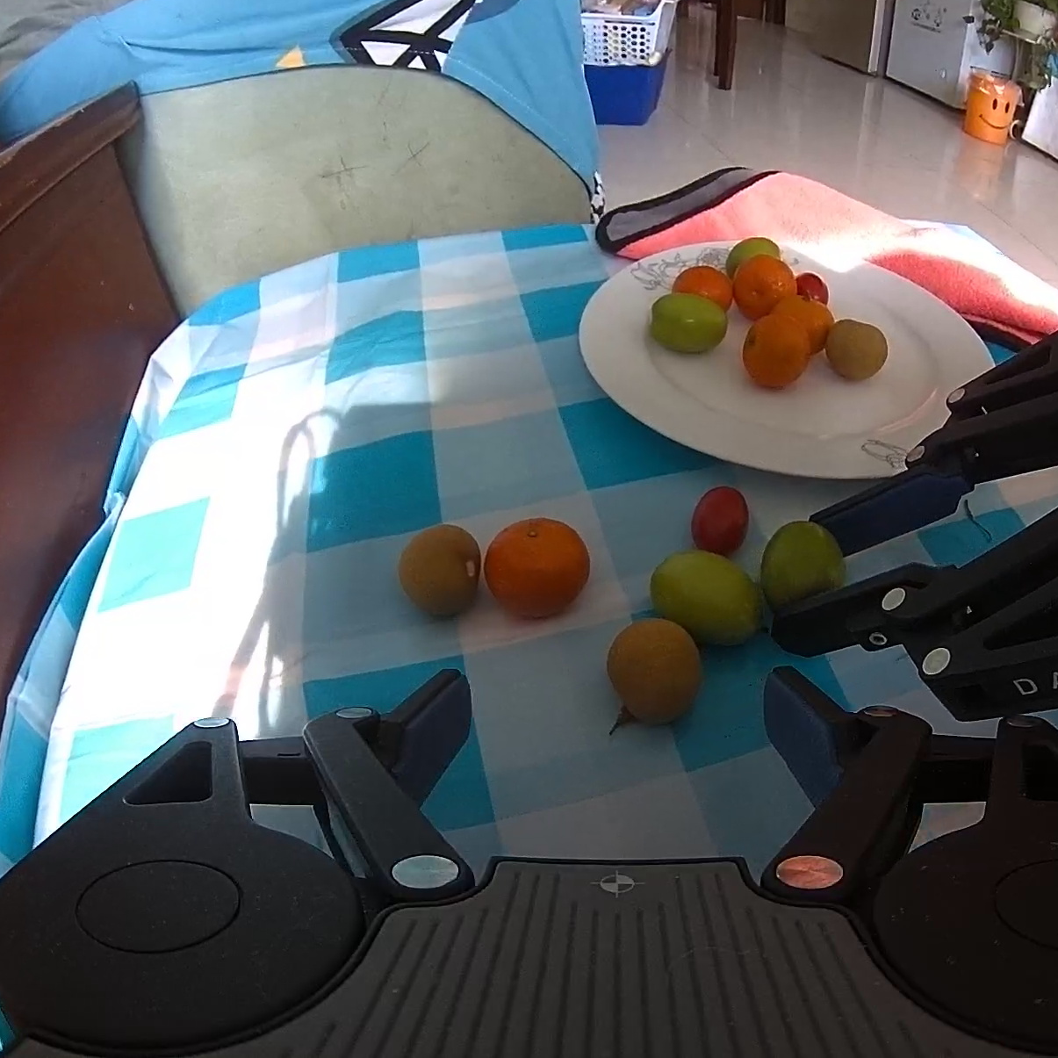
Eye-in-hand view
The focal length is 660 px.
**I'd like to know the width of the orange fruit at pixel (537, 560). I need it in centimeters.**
3.4

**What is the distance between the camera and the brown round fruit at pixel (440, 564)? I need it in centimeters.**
20.4

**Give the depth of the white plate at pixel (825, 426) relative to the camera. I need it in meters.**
0.267

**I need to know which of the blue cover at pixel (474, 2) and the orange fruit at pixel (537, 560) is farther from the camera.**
blue cover

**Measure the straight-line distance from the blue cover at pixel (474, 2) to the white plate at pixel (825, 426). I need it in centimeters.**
32.4

